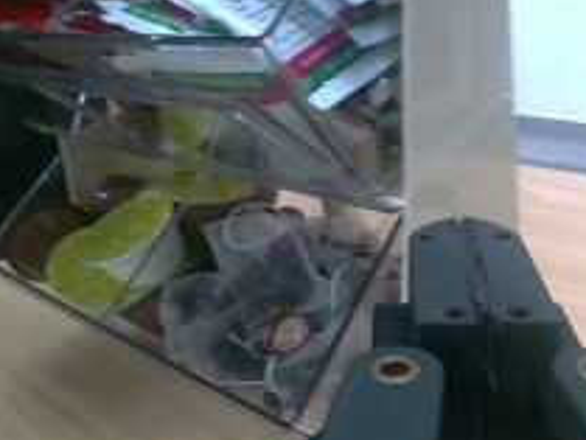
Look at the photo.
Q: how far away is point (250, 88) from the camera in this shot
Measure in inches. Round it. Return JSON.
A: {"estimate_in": 8}
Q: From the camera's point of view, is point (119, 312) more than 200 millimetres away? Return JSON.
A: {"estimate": true}
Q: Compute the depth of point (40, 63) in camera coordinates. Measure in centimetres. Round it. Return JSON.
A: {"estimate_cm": 31}
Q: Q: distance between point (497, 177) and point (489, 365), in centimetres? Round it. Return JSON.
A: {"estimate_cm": 22}
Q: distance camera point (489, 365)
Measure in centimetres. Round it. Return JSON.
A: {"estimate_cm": 8}
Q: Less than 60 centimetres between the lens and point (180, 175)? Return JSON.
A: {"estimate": true}
